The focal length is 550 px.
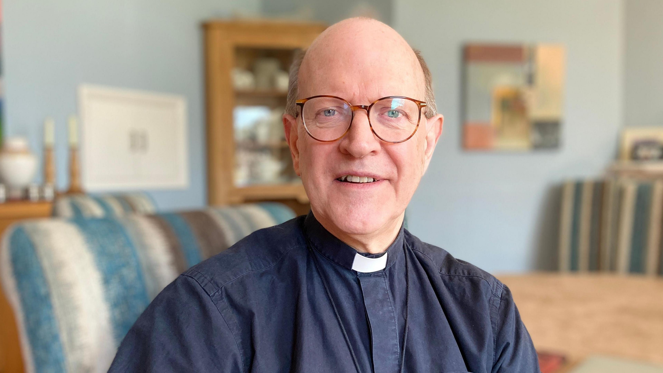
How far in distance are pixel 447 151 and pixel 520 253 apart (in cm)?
75

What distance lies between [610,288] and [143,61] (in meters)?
2.90

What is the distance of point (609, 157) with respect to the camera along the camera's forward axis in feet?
11.3

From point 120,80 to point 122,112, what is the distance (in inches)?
7.4

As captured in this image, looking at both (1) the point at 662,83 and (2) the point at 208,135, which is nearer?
(1) the point at 662,83

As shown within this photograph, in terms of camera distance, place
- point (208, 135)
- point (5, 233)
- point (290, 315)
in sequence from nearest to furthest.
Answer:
point (290, 315) < point (5, 233) < point (208, 135)

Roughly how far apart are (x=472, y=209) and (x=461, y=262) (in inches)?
102

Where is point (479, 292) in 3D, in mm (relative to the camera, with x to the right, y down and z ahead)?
(183, 132, 680)

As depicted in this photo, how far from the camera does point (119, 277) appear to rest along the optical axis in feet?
3.04

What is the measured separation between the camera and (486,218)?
3.23 m

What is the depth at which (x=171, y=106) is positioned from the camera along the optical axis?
11.9 ft

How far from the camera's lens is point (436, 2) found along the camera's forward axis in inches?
121

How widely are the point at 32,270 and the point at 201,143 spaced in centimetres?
304

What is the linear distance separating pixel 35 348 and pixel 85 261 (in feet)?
0.47

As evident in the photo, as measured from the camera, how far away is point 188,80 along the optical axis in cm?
371

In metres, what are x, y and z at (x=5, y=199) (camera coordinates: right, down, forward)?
(-1.47, 0.06, 2.47)

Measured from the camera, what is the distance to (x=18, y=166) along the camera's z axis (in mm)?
2533

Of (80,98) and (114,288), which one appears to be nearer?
(114,288)

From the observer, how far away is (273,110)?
3.73m

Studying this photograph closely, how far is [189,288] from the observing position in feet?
2.22

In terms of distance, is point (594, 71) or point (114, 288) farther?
point (594, 71)

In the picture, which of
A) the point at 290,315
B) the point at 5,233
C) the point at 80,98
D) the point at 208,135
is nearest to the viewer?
the point at 290,315

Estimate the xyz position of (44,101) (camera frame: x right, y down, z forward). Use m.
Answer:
(-1.52, -0.45, 2.90)
